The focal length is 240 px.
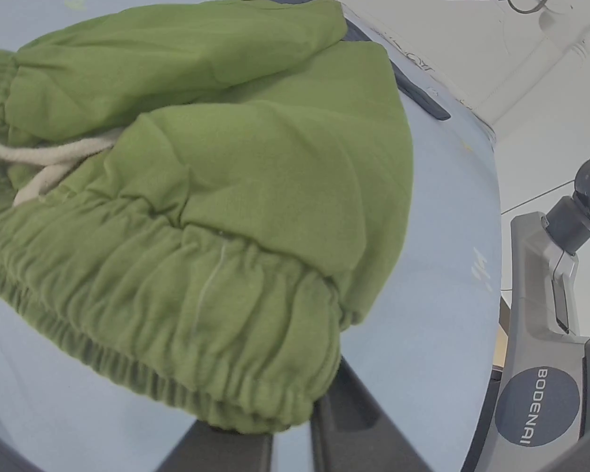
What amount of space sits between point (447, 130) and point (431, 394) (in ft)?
1.491

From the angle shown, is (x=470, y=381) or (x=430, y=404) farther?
(x=470, y=381)

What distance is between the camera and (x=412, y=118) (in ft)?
1.071

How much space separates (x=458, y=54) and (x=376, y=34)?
0.928 feet

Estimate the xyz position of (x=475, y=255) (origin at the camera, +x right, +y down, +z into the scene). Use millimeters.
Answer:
(188, 24, 220)

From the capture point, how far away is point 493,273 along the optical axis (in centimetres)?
22.4

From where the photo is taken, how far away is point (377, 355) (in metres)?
0.122

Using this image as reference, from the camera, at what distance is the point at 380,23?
0.641 meters

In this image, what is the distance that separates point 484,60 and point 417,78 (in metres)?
0.296

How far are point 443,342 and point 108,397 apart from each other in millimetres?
189

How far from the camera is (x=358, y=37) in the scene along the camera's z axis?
45.1cm

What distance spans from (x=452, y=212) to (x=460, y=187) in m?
0.079

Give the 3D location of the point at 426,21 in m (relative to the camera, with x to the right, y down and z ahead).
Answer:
(0.439, -0.686, 0.554)

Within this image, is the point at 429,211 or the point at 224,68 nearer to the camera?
the point at 224,68

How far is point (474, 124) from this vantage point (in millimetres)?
558

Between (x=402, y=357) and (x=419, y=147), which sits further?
(x=419, y=147)

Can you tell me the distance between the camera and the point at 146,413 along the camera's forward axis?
0.232 feet

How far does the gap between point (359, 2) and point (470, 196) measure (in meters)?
0.866

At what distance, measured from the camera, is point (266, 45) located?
0.145 metres

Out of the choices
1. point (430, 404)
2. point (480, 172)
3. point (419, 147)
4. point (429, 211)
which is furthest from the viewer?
point (480, 172)

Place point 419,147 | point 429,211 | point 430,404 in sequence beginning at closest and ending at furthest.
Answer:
point 430,404, point 429,211, point 419,147

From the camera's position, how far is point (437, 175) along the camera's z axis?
0.866 feet

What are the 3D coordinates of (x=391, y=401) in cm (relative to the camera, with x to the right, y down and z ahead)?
(5.1, 8.9, 11.2)
